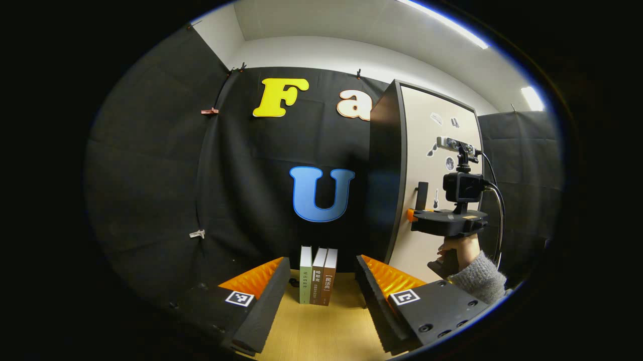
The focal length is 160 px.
extra camera distance the spot at pixel (193, 155) compared to the spot at pixel (424, 233): 190 millimetres.
deeper object, the spot at pixel (308, 210) vs the spot at pixel (295, 293): The spot at pixel (308, 210).
deeper of the spot at pixel (263, 71) and the spot at pixel (263, 272): The spot at pixel (263, 71).
Euclidean distance the spot at pixel (263, 272) to the spot at pixel (308, 210): 680 millimetres.
the spot at pixel (270, 168) depth value: 751 millimetres.
distance the spot at pixel (424, 233) to the spot at pixel (263, 71): 1184 millimetres.
direct distance the spot at pixel (270, 168)–the spot at pixel (295, 293): 675 millimetres.
